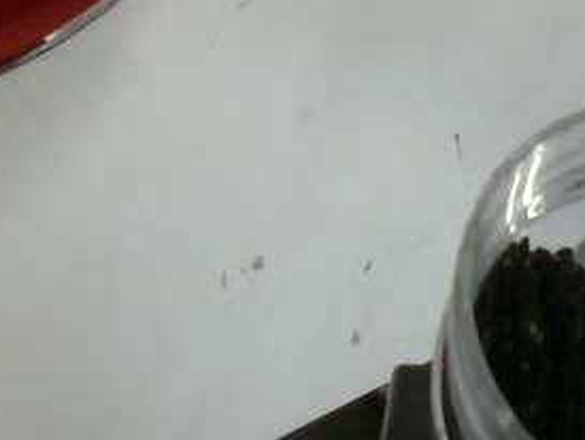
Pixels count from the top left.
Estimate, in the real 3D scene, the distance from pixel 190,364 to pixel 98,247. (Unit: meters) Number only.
0.097
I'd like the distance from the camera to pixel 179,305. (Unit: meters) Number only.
0.445
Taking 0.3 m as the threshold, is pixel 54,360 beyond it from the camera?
Yes
